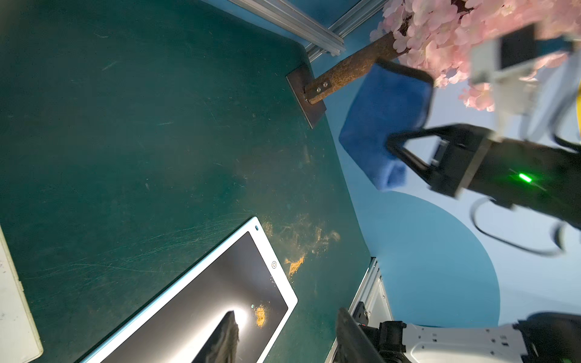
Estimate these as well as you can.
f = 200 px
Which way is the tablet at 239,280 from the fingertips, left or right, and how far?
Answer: That's 74 millimeters to the left.
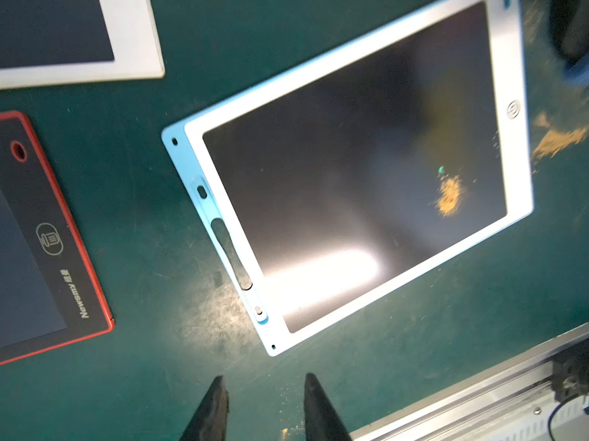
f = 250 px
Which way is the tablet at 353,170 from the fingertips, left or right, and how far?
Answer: That's 71 millimeters to the right.
